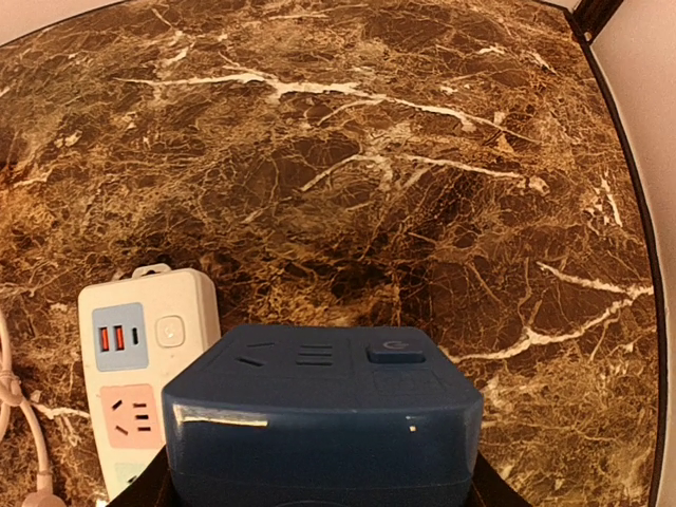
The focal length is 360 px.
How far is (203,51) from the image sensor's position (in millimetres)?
243

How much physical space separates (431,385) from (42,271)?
0.260m

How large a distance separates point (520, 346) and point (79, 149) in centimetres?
33.4

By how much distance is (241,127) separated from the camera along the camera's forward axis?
225 millimetres

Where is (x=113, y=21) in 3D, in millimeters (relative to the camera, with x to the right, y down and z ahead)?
(-208, -225, 258)

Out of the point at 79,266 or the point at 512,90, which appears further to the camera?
the point at 512,90

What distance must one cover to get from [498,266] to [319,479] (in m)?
0.182

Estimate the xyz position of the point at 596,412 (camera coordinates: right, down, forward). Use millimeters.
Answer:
(178, 105, 179)

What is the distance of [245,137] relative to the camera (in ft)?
0.730

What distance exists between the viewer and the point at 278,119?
0.226 meters

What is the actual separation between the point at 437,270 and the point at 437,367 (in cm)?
13.3

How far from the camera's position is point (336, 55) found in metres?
0.240

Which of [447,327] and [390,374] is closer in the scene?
[390,374]

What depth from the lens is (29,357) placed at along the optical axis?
0.187m

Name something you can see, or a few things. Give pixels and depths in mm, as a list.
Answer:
- dark blue socket cube (317, 423): 56 mm
- desk (369, 158): 219 mm

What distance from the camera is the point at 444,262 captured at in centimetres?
20.3

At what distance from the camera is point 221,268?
20.3 cm
